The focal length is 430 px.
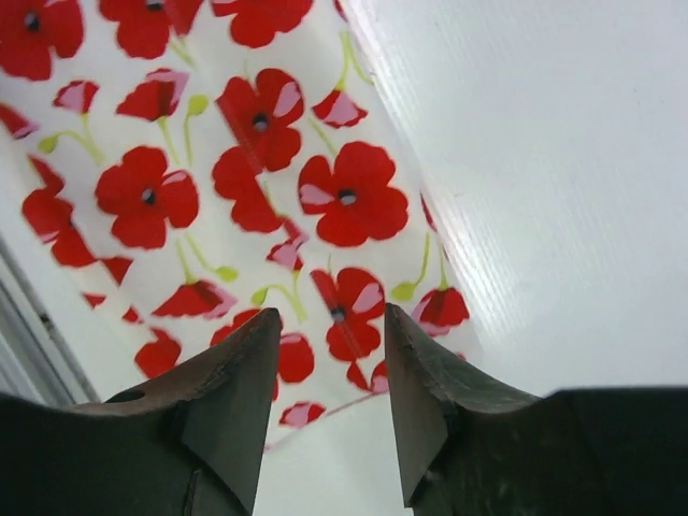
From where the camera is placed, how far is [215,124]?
254 mm

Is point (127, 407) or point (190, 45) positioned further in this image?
point (190, 45)

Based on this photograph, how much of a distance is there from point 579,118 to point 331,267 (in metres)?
0.17

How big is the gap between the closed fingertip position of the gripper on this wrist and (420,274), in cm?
12.1

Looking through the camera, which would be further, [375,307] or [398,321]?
[375,307]

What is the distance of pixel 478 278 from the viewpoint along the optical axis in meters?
0.26

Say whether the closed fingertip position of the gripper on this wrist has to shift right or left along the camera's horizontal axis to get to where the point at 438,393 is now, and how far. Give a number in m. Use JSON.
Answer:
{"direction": "right", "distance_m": 0.021}

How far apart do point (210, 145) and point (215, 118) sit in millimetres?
16

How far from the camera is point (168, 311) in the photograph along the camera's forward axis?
0.917 feet

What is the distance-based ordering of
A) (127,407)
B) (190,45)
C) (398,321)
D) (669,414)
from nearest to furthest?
(669,414)
(127,407)
(398,321)
(190,45)

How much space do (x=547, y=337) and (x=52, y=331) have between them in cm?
33.3

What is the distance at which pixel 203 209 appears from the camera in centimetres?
26.5

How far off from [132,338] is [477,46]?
28.3 centimetres

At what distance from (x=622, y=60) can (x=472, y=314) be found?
0.16 m

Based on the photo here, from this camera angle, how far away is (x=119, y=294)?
0.928 ft

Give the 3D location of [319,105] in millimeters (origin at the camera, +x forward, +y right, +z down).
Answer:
(245, -15, -90)

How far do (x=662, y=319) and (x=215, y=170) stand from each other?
283mm

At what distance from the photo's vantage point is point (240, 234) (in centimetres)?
26.6

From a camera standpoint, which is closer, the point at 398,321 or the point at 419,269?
the point at 398,321

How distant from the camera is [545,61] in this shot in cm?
23.1

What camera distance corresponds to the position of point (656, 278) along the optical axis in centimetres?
24.6

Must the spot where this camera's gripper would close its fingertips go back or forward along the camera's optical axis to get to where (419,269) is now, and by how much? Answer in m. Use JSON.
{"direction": "forward", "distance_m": 0.109}

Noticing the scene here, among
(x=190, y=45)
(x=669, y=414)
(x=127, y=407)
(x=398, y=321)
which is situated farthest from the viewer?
(x=190, y=45)

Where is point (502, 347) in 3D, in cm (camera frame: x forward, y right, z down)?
(26.3, 9.7, 5.4)

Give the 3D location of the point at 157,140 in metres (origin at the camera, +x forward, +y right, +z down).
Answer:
(0.259, -0.116, -0.074)

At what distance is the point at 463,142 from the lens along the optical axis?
0.24 meters

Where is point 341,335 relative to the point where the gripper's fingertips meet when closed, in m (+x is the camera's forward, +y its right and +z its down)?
(0.117, 0.002, 0.028)
